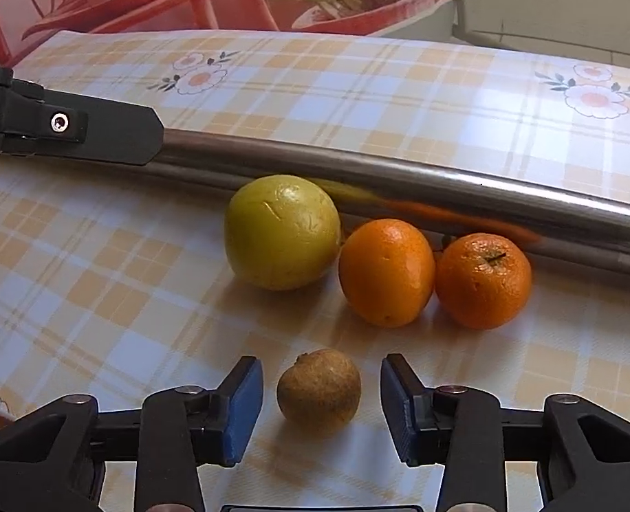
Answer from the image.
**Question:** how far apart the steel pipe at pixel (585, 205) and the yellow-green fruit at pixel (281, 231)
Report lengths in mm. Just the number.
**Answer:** 117

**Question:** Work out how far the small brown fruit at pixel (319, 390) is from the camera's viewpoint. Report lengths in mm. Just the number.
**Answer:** 162

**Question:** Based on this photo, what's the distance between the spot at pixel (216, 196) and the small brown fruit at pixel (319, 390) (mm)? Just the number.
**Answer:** 138

